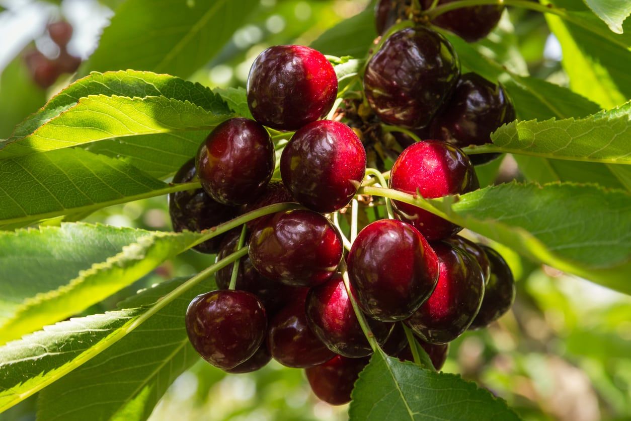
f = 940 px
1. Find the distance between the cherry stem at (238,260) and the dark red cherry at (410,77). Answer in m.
about 0.067 m
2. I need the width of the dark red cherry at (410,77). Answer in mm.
about 22 mm
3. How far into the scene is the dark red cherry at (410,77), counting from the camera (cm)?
about 25.3 cm
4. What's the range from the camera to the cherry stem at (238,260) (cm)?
about 24.5 cm
